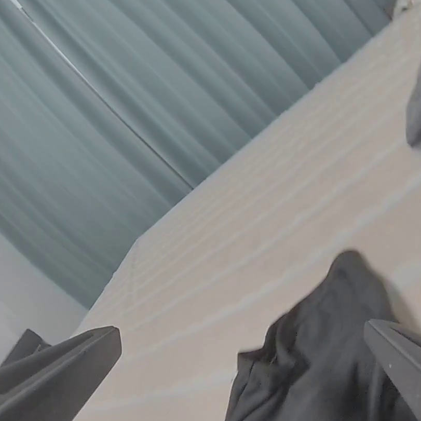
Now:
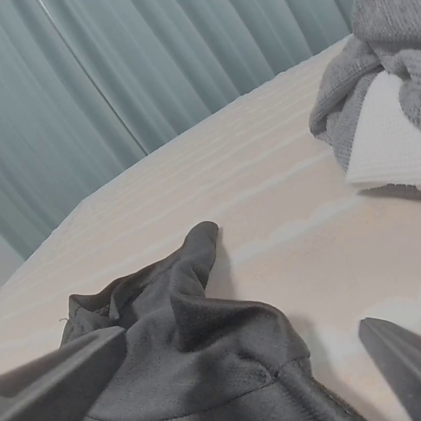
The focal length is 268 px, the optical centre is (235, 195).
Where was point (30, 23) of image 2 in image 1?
[56, 76]
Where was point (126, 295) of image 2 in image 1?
[288, 340]
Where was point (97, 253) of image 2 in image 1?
[195, 297]
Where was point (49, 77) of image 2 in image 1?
[82, 125]
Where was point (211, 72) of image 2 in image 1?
[242, 95]
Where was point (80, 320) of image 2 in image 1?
[256, 375]
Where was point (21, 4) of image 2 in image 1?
[42, 59]
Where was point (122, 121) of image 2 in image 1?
[162, 157]
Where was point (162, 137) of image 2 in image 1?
[204, 168]
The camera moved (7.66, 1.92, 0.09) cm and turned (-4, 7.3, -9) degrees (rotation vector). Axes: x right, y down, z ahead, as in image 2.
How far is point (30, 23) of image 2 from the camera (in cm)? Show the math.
Match in image 1: (56, 76)
Lens distortion: too large to triangulate
Depth: about 107.5 cm
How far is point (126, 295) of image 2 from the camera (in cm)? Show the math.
Match in image 1: (288, 340)
Lens distortion: too large to triangulate
Depth: about 17.1 cm
